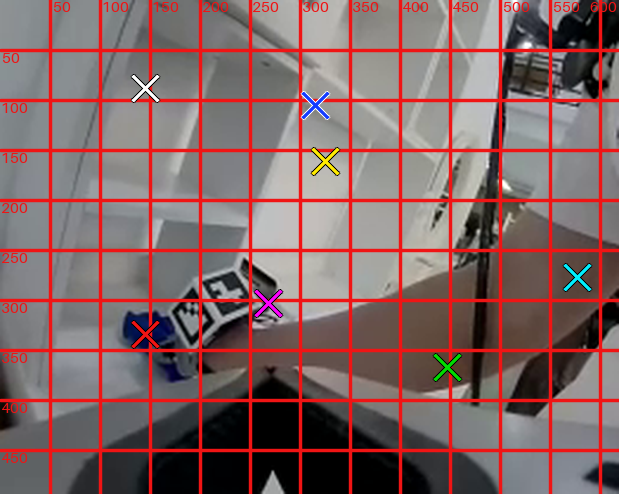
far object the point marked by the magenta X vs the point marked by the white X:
The point marked by the magenta X
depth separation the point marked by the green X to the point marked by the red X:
19.0 centimetres
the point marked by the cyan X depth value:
25.0 centimetres
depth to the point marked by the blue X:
78.7 centimetres
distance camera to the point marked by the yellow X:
100.8 centimetres
